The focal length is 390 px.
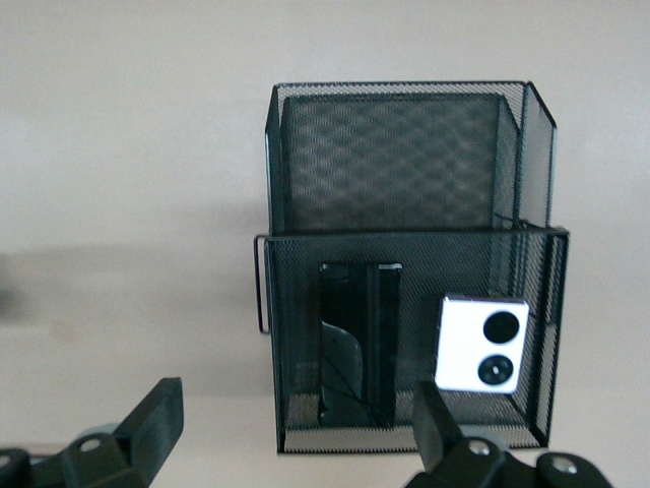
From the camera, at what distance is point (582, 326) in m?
0.494

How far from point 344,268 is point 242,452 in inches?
13.42

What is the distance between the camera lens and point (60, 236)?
466mm

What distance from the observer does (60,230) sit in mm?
464

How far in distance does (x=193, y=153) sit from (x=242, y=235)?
109 mm

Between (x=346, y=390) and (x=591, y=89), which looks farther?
(x=591, y=89)

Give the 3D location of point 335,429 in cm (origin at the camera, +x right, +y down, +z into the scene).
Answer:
(0.8, 17.5, 37.3)

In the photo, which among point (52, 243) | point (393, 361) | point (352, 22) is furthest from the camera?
point (52, 243)

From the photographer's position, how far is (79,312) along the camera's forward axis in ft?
1.588

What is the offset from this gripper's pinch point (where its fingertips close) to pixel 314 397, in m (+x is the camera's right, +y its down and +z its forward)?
(-0.002, 0.091, 0.228)

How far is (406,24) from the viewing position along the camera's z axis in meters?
0.427

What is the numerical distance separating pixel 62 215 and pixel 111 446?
0.445 m

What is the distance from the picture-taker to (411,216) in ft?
1.524

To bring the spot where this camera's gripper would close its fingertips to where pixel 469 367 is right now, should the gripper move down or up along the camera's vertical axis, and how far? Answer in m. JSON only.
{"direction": "down", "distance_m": 0.049}

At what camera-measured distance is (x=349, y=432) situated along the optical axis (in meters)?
0.369

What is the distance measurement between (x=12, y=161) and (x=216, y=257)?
25.7cm

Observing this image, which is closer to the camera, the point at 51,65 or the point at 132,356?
the point at 51,65

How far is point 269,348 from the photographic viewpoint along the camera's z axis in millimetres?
494

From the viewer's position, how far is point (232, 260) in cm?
47.3

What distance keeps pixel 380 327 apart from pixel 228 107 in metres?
0.293

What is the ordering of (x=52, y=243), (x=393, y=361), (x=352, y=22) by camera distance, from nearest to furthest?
(x=393, y=361) < (x=352, y=22) < (x=52, y=243)

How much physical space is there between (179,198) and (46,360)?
275mm

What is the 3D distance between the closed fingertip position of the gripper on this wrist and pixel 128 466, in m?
0.072

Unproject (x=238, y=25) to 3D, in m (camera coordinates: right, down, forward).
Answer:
(-0.098, -0.240, 0.425)

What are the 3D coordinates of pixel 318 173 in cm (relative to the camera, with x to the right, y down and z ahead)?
(-1.1, -8.3, 45.4)

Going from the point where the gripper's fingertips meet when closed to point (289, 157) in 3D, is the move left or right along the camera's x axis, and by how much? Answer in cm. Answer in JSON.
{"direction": "left", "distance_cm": 3.2}
